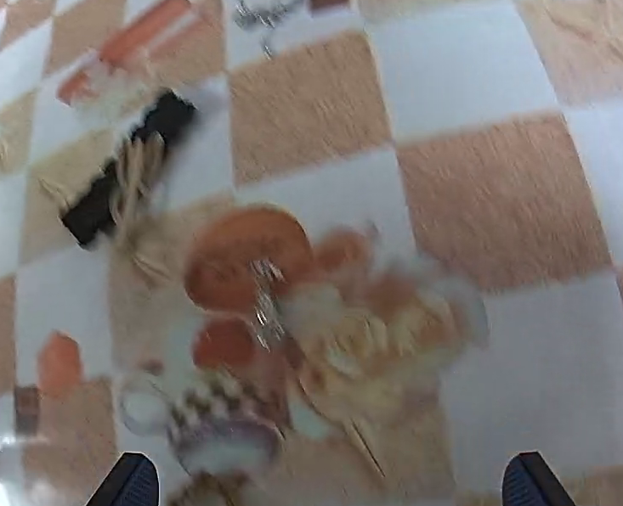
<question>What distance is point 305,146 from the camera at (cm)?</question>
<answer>Point 305,146 sits 20.7 centimetres from the camera.</answer>
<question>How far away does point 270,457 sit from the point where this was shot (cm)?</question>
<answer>Point 270,457 lies at roughly 17.4 centimetres from the camera.</answer>
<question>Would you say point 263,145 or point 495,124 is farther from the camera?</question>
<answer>Given point 263,145 and point 495,124, the farther one from the lens is point 263,145.</answer>
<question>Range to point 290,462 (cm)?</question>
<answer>The z-distance from the camera to point 290,462 is 17.1 centimetres.</answer>
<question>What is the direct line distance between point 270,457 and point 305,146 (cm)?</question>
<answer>The estimated distance from point 305,146 to point 270,457 is 11.9 centimetres.</answer>
